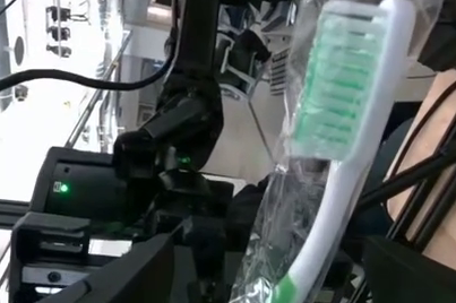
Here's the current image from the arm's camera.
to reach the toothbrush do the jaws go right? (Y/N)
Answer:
Y
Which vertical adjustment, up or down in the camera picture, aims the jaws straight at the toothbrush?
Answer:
up
